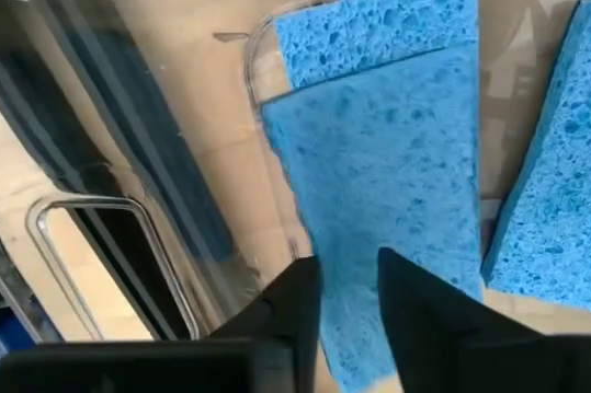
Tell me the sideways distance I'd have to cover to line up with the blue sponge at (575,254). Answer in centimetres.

Right by 8.1 centimetres.

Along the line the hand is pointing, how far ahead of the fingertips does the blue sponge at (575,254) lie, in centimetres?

Around 1.1 centimetres.

